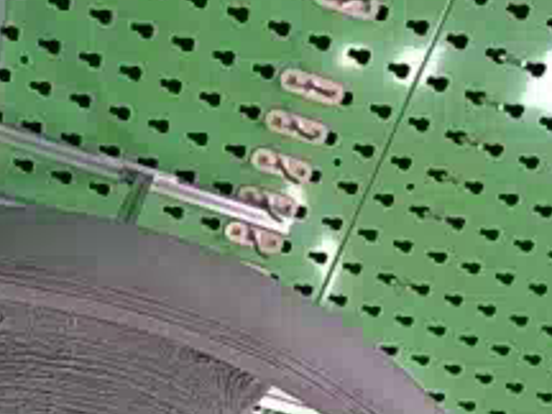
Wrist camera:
1. How far from point (330, 244) is point (451, 65), in inches?
Roughly 10.0 inches.
2. What's the spatial distance between point (213, 123) and point (290, 195), in inches?
~5.2 inches
3. For this image, determine the depth of point (451, 65). (Unit: inches)
Roughly 27.3 inches.
4. Give me the range from the camera to point (451, 93). (Unit: inches)
About 27.7 inches from the camera.
5. how far away is point (422, 146) from the camera in this shot
(Unit: inches)
Point (422, 146) sits about 28.3 inches away.
6. What's the distance to point (249, 192) from the camera position, in inches?
Close to 27.9 inches.
7. distance from camera to point (213, 123), in inches?
Depth: 26.7 inches.
